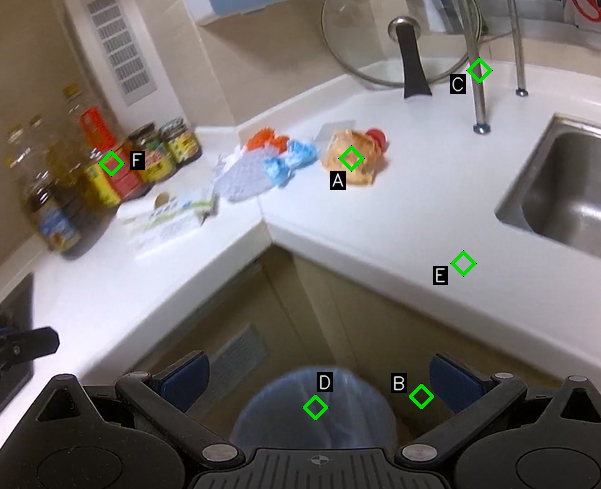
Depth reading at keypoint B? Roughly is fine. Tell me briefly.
Keypoint B lies at roughly 442 mm from the camera.
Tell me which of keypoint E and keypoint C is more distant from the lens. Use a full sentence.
Comparing keypoint C and keypoint E, the more distant object is keypoint C.
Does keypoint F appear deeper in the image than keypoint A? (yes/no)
Yes.
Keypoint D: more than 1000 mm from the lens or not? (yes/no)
No.
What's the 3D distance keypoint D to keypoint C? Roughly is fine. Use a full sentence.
The distance separating keypoint D and keypoint C is roughly 578 mm.
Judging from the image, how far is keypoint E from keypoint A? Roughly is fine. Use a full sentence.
Keypoint A lies at a distance from keypoint E of about 194 mm.
